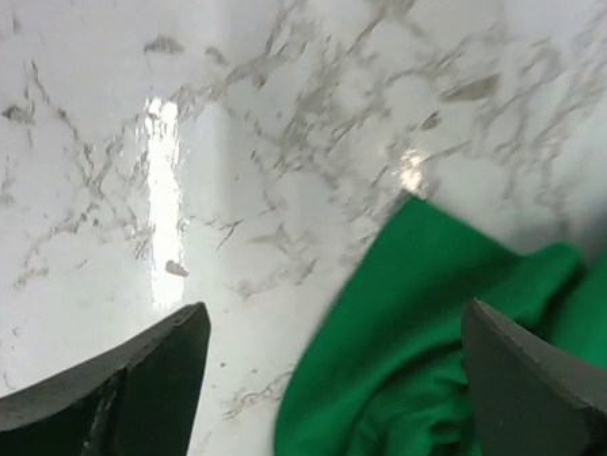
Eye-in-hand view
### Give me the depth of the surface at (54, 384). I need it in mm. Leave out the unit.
92

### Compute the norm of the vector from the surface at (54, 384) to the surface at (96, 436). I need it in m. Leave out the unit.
0.014

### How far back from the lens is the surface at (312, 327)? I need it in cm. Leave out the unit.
24.6

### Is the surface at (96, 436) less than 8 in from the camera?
Yes.

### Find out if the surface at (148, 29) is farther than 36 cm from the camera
No.

